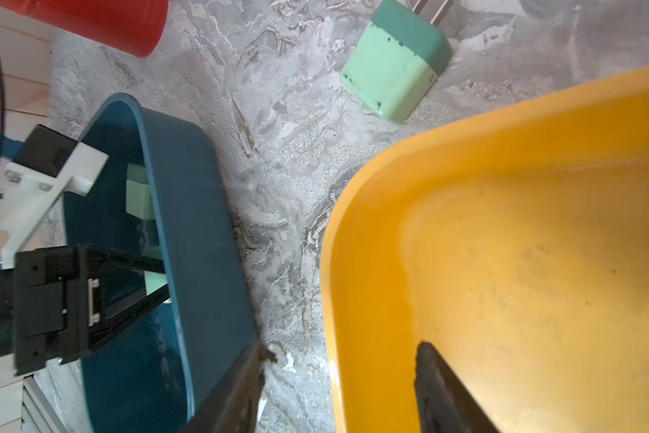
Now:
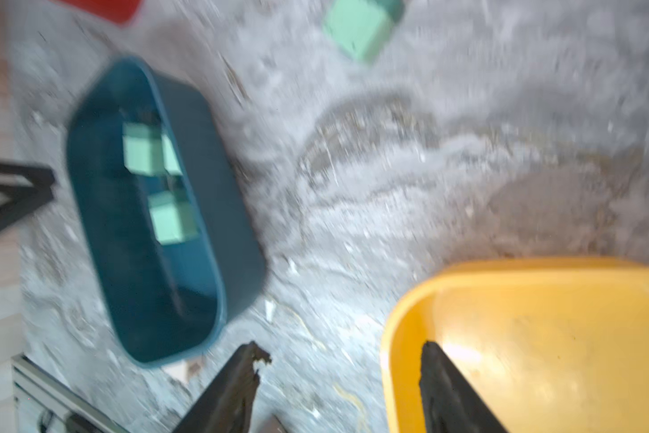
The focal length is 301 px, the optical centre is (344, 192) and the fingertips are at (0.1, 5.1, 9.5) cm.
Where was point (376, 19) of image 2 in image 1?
[411, 66]
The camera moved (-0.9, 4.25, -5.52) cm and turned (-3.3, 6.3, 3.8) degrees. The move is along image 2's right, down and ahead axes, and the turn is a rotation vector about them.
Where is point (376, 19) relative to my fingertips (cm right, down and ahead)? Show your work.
Match in image 1: (411, 66)
Lens distortion: small, but non-square pixels can throw off triangulation
Estimated depth ≈ 20.2 cm
Right of the camera ≈ 2.2 cm
Down from the camera ≈ -10.8 cm
Offset = (right, down, depth) - fingertips = (2.2, -10.8, 20.2) - (0.1, 5.1, 9.5) = (2.1, -15.9, 10.7) cm
Would closing now pinch that exact spot? no
